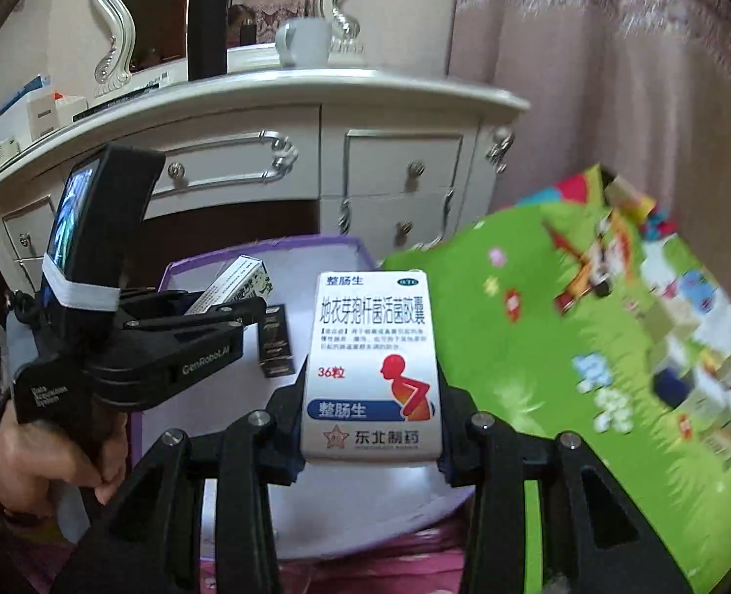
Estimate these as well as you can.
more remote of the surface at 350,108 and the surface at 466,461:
The surface at 350,108.
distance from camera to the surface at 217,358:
126 mm.
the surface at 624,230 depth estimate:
345 mm.
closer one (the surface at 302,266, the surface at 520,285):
The surface at 520,285.
